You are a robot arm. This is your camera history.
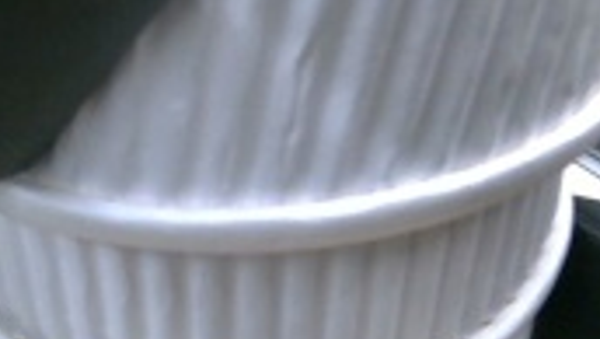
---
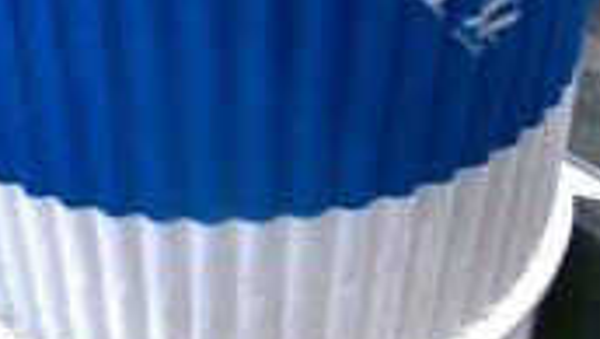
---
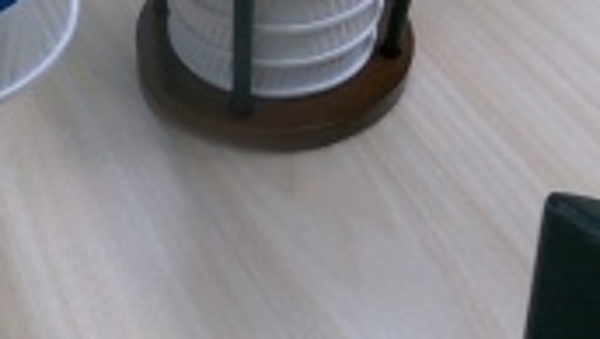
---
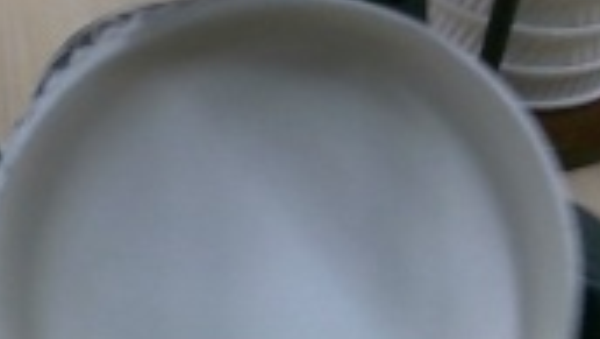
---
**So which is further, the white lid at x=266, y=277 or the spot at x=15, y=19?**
spot at x=15, y=19

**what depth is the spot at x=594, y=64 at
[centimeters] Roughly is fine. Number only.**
24

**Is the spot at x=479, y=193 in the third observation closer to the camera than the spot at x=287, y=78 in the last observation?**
no

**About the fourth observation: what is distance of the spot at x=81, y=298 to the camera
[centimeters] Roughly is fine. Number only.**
7

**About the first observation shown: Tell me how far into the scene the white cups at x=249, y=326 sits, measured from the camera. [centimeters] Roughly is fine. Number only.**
6

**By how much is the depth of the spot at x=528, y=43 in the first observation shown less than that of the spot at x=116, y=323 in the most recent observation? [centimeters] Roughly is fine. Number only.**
2

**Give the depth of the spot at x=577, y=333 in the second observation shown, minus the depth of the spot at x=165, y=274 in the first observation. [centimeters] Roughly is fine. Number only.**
4

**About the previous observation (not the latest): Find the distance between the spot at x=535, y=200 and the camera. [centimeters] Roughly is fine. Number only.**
27

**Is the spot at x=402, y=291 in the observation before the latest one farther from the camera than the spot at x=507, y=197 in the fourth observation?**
yes

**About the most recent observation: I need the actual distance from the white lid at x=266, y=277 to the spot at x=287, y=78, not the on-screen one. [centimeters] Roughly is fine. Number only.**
2

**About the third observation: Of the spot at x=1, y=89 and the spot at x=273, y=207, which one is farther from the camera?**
spot at x=273, y=207

